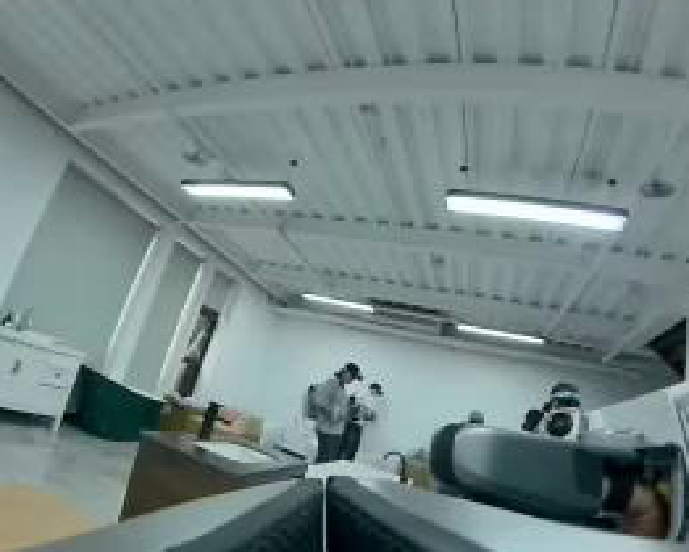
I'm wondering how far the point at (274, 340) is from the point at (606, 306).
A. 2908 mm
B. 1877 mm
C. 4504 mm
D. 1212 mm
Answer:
C
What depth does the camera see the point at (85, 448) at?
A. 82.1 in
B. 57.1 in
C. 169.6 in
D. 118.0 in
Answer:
D
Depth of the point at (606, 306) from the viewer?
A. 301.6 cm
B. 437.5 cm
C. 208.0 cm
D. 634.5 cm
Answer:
B
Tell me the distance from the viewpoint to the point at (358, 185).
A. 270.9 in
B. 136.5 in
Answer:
B
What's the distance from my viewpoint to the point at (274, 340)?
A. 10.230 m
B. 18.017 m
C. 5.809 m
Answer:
C
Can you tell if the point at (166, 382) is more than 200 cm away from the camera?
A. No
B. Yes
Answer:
B
